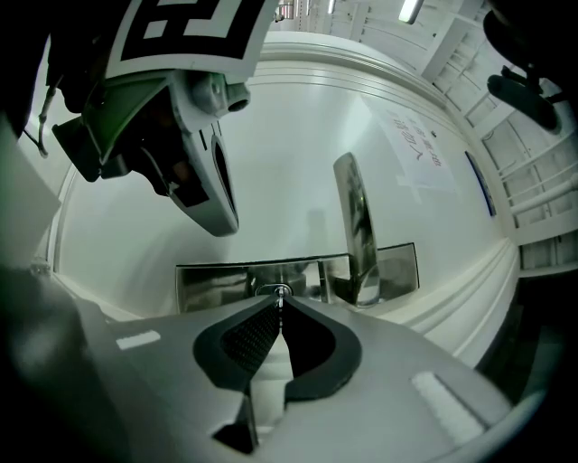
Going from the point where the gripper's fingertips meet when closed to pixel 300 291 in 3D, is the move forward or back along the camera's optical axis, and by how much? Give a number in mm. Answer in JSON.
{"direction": "forward", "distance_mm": 28}

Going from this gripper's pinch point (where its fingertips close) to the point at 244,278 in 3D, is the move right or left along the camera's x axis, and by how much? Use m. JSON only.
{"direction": "left", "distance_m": 0.041}

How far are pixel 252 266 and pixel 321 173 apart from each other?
153mm

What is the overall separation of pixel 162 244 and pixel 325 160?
0.266m

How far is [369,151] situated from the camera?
0.661 ft

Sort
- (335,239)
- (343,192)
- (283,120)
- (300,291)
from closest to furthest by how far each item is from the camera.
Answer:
(343,192) < (300,291) < (335,239) < (283,120)

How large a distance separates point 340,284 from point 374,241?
5.6 cm

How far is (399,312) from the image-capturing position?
0.135 m

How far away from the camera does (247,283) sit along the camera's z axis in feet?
0.460

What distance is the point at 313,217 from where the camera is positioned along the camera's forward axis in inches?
6.56

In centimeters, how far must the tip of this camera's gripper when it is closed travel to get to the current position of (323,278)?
5.5

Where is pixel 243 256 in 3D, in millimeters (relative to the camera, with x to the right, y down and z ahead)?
(-51, 32, 152)

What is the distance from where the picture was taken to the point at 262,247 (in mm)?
155

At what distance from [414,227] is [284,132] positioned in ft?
0.856

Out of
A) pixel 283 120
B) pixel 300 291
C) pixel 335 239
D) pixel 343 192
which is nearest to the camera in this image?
pixel 343 192

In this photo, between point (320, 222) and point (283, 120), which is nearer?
point (320, 222)

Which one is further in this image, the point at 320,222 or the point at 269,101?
the point at 269,101

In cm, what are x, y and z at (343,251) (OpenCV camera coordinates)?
(6.8, 2.8, 15.7)

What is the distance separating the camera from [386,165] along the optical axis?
7.72 inches

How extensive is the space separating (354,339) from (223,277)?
138 millimetres

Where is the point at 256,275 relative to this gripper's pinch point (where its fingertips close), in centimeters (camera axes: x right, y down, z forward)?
(-2.7, -0.2, 3.6)

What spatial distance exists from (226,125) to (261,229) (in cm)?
21.5

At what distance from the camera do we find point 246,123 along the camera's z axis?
0.207 meters

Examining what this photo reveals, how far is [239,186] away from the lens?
17.4 centimetres

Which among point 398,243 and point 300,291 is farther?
point 398,243

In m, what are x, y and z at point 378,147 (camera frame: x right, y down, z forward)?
(0.170, -0.151, 0.206)

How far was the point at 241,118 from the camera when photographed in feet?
0.693
